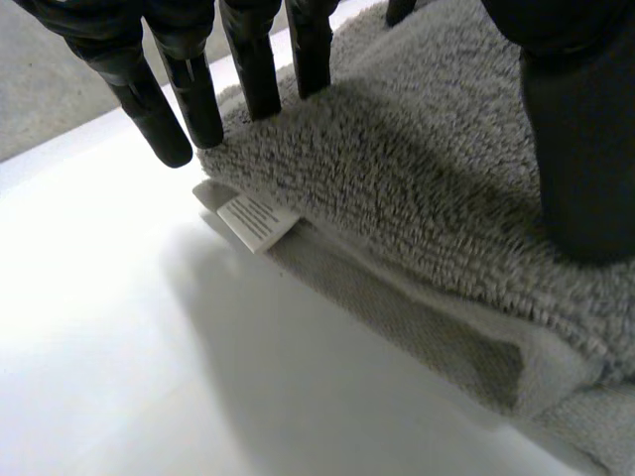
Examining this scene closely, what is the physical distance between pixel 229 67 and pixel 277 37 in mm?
115

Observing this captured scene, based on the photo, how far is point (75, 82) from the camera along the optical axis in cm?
52.8

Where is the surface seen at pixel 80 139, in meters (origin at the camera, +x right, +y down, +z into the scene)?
(-0.305, -0.131, 0.495)

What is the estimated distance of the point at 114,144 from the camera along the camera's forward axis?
17.48 inches

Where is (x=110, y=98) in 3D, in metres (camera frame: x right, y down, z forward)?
(-0.300, -0.206, 0.558)

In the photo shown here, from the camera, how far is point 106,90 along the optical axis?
1.811 ft

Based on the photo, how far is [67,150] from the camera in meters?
0.476

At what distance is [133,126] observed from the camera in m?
0.477

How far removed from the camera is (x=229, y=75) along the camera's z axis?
53.7 cm

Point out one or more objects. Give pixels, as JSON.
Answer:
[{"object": "white label", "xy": [256, 219]}]

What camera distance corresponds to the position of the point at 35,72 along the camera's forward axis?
0.500 meters

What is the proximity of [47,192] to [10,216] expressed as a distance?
3.9 cm

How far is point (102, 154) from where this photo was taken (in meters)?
0.428

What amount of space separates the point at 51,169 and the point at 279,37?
390 millimetres
